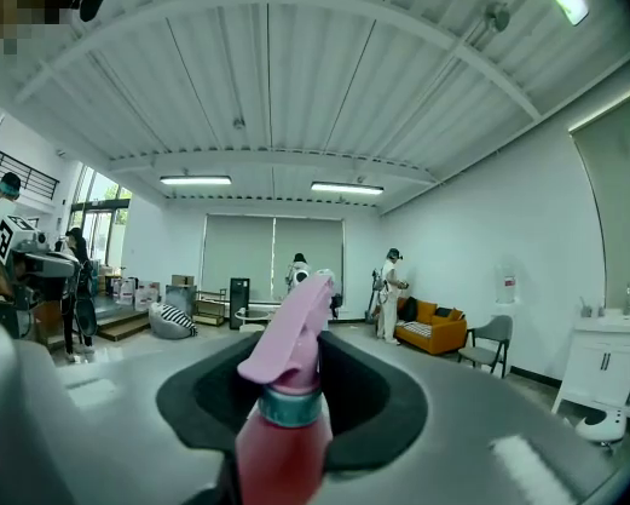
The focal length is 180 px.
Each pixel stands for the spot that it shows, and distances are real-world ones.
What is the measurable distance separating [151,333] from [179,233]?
2575 millimetres

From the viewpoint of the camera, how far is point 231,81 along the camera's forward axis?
3.968ft

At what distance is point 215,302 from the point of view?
3796 millimetres

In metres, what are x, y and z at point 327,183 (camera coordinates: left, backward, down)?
(-0.205, -2.774, -1.083)

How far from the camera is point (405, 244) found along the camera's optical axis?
4075 millimetres

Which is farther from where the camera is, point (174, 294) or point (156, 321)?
point (174, 294)

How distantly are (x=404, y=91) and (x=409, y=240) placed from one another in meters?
3.12

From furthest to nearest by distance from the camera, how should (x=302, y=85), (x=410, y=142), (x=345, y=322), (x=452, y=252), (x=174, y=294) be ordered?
(x=345, y=322) → (x=174, y=294) → (x=452, y=252) → (x=410, y=142) → (x=302, y=85)

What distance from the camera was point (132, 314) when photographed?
2515 mm

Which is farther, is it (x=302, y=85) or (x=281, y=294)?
(x=281, y=294)

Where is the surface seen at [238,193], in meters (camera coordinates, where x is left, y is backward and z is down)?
(1.779, -3.929, -1.397)

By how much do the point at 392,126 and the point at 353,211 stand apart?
3.04m

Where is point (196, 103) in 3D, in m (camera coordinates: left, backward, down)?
(1.244, -1.368, -1.616)

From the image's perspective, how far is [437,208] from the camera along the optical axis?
3.12 meters

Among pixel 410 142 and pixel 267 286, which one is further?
pixel 267 286

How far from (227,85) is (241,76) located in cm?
18.1

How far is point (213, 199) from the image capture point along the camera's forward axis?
4.16 m

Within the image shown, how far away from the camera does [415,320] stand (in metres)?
3.35

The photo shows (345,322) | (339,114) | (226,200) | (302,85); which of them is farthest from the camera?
(345,322)

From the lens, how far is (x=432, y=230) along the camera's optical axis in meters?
3.27

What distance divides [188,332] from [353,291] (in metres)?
3.91

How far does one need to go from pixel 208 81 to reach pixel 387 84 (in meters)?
1.73

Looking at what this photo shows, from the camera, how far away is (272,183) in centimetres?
354.3
